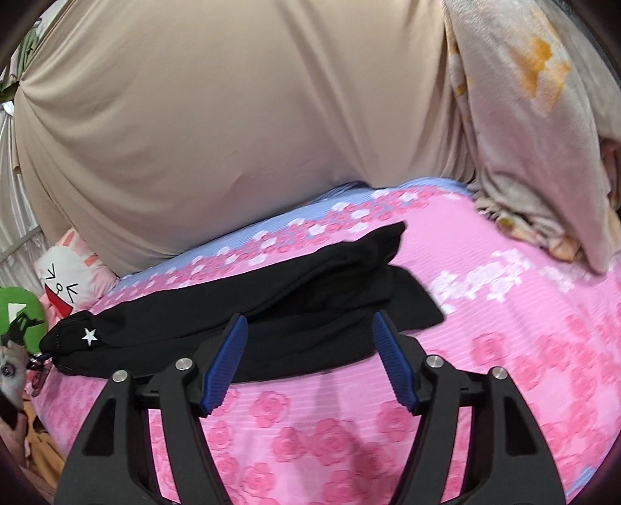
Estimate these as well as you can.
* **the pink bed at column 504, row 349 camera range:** 0.143 m.
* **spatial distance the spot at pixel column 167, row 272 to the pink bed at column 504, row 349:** 0.748 m.
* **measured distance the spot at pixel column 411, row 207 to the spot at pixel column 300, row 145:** 0.266 m.
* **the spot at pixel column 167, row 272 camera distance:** 0.616 m.
